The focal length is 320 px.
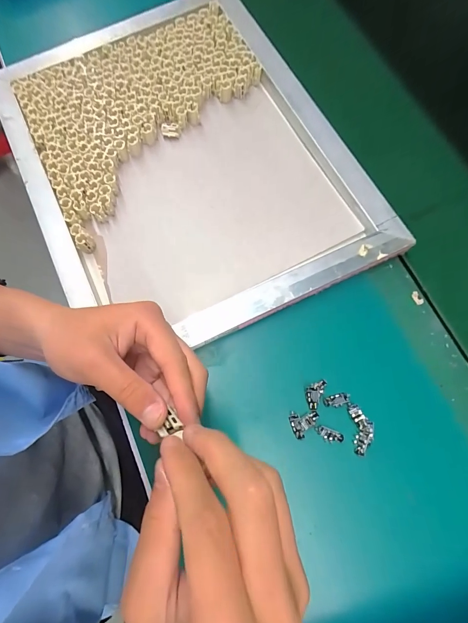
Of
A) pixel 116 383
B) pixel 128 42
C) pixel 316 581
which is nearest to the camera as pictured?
pixel 116 383

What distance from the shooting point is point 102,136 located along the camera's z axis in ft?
1.291

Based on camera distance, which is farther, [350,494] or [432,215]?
[432,215]

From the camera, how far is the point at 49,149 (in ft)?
1.270

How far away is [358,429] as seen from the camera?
0.317 meters

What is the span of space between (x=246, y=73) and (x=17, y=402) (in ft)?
1.560

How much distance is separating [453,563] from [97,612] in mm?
367

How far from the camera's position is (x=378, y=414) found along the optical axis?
1.125ft

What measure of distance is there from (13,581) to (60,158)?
421mm

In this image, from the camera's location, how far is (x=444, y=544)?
0.980 ft

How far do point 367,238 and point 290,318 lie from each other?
0.119 m

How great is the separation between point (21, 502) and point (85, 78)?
0.515 meters

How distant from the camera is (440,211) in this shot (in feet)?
1.302

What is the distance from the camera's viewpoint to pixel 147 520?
143mm

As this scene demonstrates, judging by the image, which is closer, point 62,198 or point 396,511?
point 396,511

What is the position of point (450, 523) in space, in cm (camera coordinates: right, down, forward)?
(20.1, 20.0, 30.5)

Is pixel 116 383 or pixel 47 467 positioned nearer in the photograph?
pixel 116 383

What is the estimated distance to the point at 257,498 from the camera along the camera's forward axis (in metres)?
0.126

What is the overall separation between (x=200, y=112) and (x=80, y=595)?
0.581 m

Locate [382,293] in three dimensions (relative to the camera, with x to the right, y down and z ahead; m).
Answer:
(0.162, -0.017, 0.370)

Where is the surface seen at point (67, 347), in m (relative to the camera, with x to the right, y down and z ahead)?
(-0.107, 0.024, 0.190)

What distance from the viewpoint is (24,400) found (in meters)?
0.289

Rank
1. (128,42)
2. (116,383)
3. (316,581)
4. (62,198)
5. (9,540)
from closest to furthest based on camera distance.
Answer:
(116,383), (9,540), (316,581), (62,198), (128,42)
